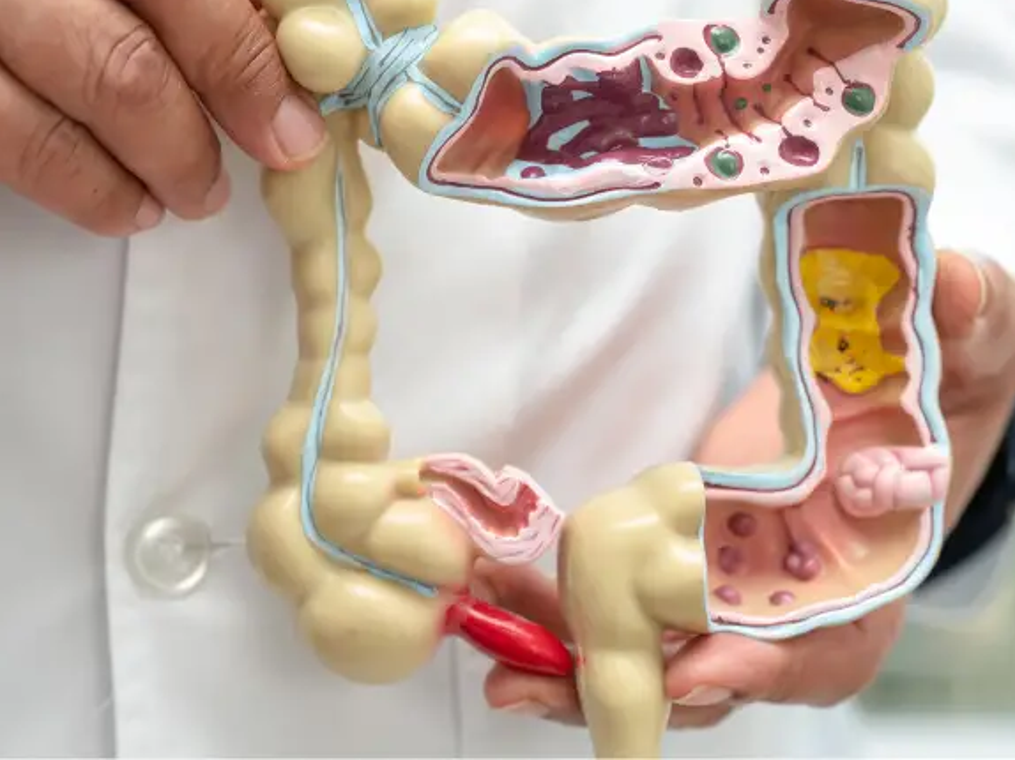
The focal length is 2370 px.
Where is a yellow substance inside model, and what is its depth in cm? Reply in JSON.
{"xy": [849, 317], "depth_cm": 55.2}
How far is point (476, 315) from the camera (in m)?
0.569
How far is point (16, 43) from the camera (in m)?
0.482
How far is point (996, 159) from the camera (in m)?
0.685
